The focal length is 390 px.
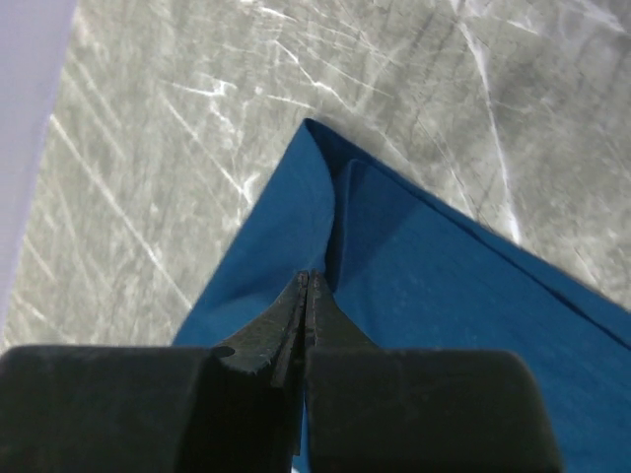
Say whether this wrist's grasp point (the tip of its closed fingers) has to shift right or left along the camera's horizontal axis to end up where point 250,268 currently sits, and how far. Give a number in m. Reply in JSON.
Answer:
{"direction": "left", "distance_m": 0.051}

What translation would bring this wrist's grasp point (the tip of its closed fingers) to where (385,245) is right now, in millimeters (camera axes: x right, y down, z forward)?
(45, -11, 101)

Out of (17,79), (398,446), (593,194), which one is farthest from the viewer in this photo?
(17,79)

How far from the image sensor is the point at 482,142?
211mm

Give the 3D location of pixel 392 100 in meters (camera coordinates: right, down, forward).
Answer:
(0.040, -0.078, 0.223)

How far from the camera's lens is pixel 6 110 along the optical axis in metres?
0.33

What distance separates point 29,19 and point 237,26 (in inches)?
7.35

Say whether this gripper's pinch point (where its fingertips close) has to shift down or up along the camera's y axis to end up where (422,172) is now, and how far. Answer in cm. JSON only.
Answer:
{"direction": "up", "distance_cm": 5.5}

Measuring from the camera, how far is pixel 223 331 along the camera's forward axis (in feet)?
1.09

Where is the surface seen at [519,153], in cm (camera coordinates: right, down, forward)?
(10.5, -4.3, 20.5)

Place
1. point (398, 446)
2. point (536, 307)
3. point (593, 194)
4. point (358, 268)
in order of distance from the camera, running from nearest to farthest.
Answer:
point (398, 446)
point (593, 194)
point (536, 307)
point (358, 268)

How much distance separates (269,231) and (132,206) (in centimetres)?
13.7

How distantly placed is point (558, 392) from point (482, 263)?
3.63 inches

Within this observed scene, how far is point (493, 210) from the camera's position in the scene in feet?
0.72

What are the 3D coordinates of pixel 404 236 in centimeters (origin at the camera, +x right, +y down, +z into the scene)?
(5.1, 0.2, 24.3)

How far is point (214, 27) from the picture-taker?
10.01 inches

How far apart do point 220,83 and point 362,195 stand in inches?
4.93

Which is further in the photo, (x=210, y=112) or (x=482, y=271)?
(x=210, y=112)

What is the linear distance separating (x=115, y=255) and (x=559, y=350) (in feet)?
1.19

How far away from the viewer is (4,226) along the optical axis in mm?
397

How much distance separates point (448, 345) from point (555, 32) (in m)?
0.19

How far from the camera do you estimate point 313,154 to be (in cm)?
24.9

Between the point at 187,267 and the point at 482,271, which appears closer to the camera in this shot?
the point at 482,271

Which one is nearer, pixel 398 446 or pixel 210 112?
pixel 398 446

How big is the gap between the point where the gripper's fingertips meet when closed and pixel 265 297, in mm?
162

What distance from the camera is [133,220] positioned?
336 millimetres

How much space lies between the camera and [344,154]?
243mm
